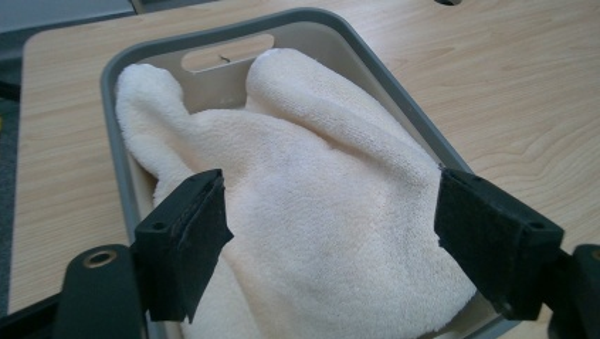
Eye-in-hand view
range to the cream towel seen at 318,163: 205 millimetres
the grey plastic basket seen at 395,91 observed depth: 229 millimetres
straight-line distance the point at 390,87 to the cream towel seen at 318,163: 85 millimetres
the point at 129,265 z-depth: 61 millimetres
farther object (the point at 434,196 | the point at 551,236): The point at 434,196
farther target (the point at 390,87, the point at 94,60): The point at 94,60
